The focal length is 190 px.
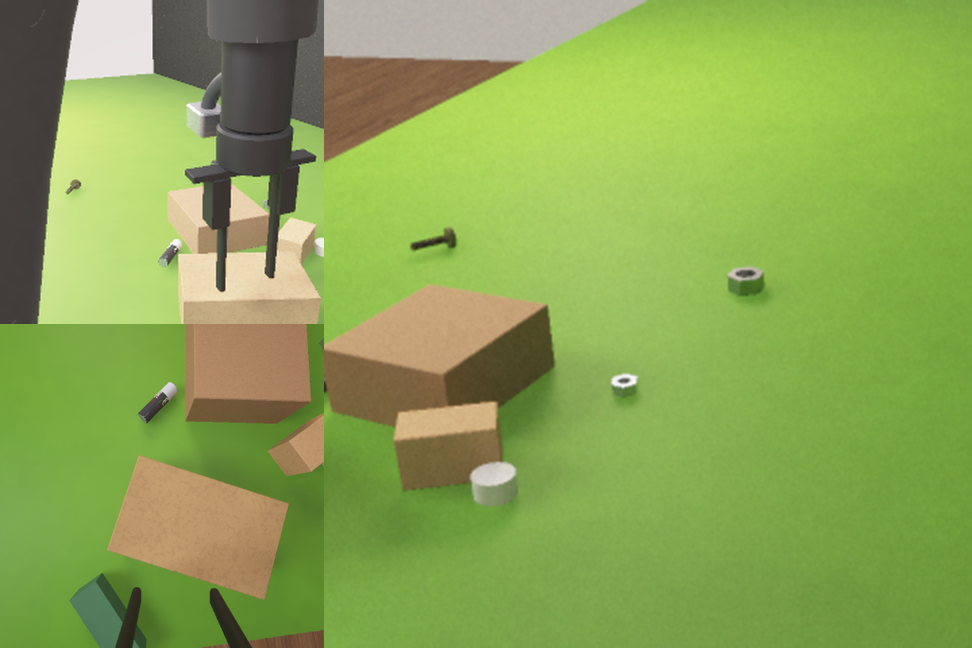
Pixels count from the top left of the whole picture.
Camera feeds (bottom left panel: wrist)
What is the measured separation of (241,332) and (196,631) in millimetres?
299

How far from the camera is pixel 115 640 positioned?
0.564 ft

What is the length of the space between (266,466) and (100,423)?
0.198m

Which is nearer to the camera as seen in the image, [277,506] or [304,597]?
[277,506]

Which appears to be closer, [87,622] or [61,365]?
[87,622]

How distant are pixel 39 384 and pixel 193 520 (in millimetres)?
227

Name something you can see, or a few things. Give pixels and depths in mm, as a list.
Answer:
- battery (158,402): 200 mm
- box (199,527): 153 mm
- block (103,613): 173 mm

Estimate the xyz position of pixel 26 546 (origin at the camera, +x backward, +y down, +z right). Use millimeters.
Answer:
(-196, 64, -144)

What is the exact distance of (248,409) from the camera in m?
0.185

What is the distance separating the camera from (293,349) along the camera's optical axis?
17.3 cm

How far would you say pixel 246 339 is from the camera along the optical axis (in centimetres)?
17.2

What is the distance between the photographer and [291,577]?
20.6 centimetres

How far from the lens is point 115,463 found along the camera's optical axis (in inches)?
8.16

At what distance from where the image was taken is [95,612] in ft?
0.568

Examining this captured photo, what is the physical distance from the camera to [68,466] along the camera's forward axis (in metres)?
0.205

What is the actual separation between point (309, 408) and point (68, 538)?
1.039 ft

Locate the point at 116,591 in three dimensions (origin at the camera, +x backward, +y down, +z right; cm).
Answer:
(-19.7, 11.2, -4.8)
